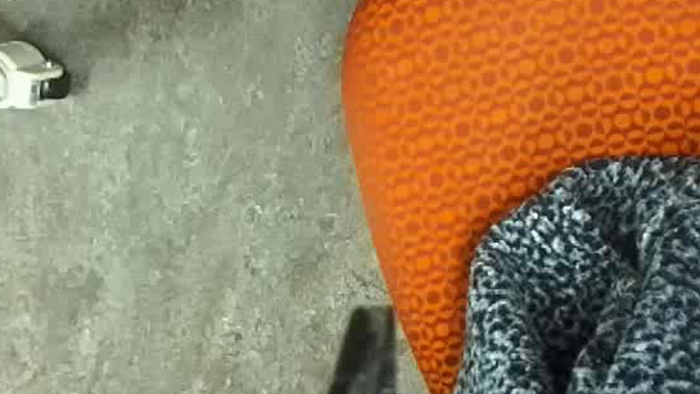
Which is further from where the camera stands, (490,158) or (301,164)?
(301,164)

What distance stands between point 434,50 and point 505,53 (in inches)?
1.71

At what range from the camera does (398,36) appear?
562 mm

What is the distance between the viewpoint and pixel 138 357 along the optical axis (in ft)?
5.22

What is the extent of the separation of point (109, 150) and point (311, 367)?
0.45 meters

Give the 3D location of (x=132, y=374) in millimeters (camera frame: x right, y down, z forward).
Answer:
(-353, 294, 1605)

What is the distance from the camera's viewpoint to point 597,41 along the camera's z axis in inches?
19.75

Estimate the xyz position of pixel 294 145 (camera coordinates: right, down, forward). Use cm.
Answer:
(-7.6, -7.3, 137.2)

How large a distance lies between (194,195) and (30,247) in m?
0.32

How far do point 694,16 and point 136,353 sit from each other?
1.28 m

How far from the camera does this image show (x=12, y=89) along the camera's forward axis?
141.3 centimetres

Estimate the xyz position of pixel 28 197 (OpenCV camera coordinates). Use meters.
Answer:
(-0.501, 0.001, 1.561)

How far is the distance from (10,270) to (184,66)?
498mm

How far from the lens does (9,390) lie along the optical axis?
5.614ft

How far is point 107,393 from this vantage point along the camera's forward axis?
1.64 m

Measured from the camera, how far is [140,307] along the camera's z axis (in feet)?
5.11

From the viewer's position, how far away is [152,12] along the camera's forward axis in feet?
4.54

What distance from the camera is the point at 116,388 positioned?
1628 millimetres

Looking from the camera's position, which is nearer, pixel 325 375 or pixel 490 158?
pixel 490 158

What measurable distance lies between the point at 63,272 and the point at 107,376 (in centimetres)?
19.0
